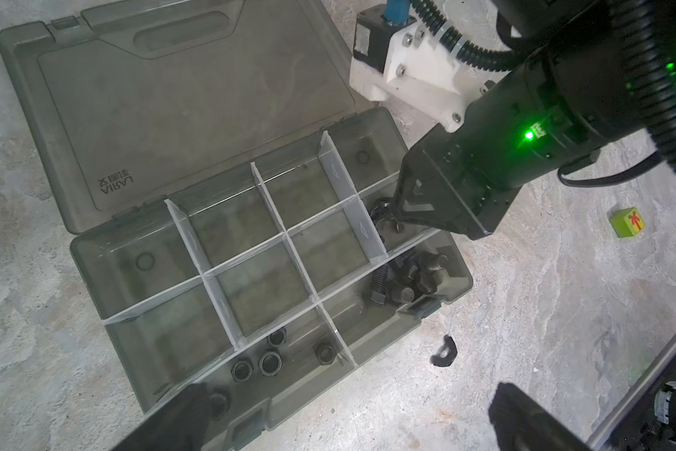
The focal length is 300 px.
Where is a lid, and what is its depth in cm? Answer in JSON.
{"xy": [165, 86], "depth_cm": 30.6}
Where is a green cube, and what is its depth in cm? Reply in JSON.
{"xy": [628, 223], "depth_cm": 41.2}
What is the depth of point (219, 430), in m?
0.269
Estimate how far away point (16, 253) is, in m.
0.256
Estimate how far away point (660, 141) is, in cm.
10.5
